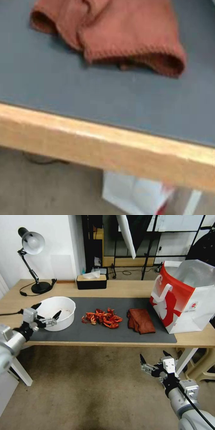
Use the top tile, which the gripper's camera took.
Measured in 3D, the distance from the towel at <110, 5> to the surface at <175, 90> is 9.9 centimeters.
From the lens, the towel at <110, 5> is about 31.7 centimeters away.
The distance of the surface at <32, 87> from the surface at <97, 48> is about 6.1 centimeters.
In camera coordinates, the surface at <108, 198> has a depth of 109.3 centimeters.
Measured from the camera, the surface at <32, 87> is 23.4 centimeters away.
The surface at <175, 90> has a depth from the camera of 26.4 centimeters.
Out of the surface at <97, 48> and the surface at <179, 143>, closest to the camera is the surface at <179, 143>.
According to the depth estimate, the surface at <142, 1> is 33.2 centimeters from the camera.
